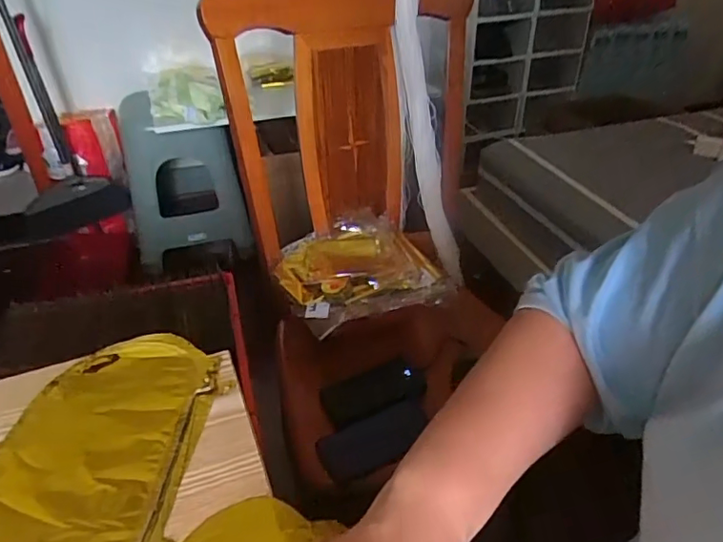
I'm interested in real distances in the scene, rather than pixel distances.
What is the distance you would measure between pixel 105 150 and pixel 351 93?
1112 mm

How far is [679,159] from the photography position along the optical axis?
1764 millimetres

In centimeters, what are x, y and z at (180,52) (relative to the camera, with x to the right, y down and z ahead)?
(-79.1, -95.8, 238.8)

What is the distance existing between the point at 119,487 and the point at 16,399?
5.53 inches

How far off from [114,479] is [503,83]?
7.747 feet

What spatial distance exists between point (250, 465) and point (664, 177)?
1758 mm

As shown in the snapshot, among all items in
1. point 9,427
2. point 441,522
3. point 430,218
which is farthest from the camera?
point 430,218

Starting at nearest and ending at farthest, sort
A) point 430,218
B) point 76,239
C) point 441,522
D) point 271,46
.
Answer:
1. point 441,522
2. point 430,218
3. point 76,239
4. point 271,46

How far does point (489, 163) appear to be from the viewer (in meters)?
1.519

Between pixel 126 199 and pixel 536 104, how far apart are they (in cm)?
186.1

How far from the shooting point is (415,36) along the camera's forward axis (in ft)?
3.448

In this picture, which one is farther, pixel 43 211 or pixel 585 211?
pixel 43 211

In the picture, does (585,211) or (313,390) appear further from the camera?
(585,211)

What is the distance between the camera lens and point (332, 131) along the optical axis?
112.2 centimetres

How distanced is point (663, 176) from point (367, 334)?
132.4cm

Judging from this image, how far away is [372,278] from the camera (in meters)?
0.926

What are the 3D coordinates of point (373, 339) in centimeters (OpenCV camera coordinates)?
(2.0, 11.3, 90.8)

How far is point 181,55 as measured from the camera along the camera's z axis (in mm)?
2422

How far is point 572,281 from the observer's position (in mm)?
369

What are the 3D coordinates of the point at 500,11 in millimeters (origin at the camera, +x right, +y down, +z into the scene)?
(577, -1078, 2270)

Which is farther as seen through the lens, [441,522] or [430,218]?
[430,218]

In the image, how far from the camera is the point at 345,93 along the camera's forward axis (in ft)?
3.505

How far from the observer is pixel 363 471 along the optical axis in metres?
0.743
